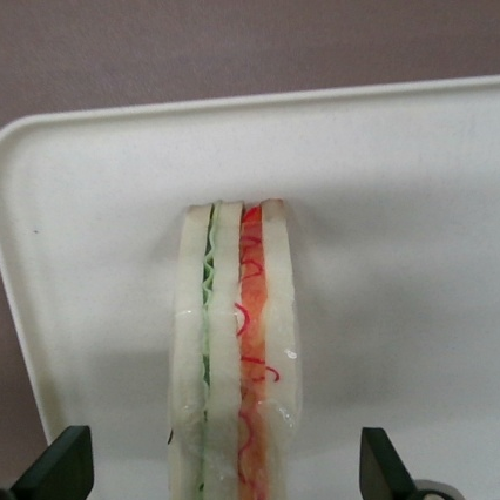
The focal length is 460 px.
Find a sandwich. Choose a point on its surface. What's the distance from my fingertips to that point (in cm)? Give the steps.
Where the fingertips would meet: at (229, 433), depth ≈ 16.3 cm
Sandwich: at (236, 376), depth ≈ 17.7 cm
Ahead = object depth - fingertip depth = 17.7 - 16.3 = 1.4 cm
Right of the fingertips ≈ 0.2 cm
Down from the fingertips ≈ -1.8 cm
Total distance = sqrt(ahead^2 + right^2 + down^2) = sqrt(1.4^2 + 0.2^2 + (-1.8)^2) = 2.3 cm
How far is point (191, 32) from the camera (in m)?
0.201
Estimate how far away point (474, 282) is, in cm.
24.2
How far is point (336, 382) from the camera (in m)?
0.256
